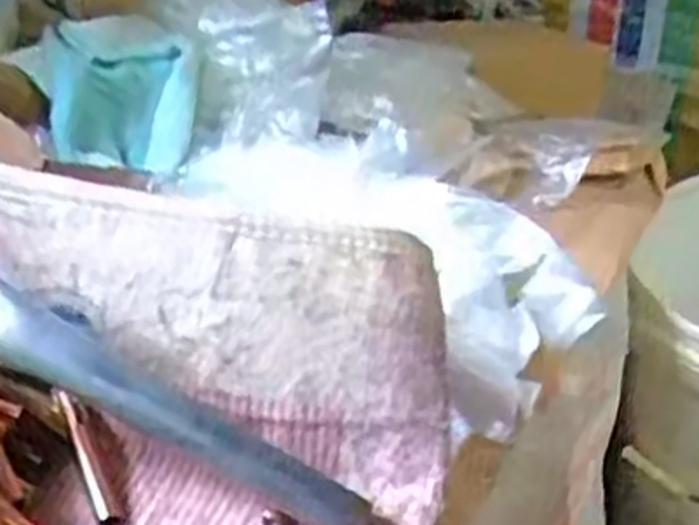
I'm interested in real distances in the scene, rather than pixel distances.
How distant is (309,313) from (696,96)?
0.873 meters

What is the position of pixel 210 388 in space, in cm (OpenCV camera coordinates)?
(-6.8, 6.1, 51.4)

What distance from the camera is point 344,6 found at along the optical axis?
4.427 ft

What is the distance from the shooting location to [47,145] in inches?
30.20

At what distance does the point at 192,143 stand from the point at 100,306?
0.937 ft

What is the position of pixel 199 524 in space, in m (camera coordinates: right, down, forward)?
(-0.071, 0.125, 0.496)

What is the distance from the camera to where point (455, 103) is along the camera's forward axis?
3.046 feet

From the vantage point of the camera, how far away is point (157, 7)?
885 millimetres

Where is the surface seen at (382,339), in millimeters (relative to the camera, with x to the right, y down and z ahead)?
(16, 37, 510)

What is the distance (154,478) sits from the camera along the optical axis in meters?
0.523

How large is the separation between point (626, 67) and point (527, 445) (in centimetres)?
73.7

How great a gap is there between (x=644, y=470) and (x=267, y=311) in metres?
0.705

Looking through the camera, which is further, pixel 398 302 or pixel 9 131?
pixel 9 131

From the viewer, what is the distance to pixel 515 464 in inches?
25.54

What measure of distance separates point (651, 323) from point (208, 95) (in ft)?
1.468

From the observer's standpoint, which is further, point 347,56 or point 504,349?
point 347,56

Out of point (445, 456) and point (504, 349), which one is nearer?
point (445, 456)

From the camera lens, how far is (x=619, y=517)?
1.153m

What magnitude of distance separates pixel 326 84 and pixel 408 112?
0.268 feet

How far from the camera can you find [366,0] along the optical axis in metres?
1.316

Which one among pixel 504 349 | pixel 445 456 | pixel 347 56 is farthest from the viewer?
pixel 347 56

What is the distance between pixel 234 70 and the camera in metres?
0.806

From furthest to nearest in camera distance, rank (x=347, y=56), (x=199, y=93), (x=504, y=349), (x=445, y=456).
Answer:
(x=347, y=56), (x=199, y=93), (x=504, y=349), (x=445, y=456)
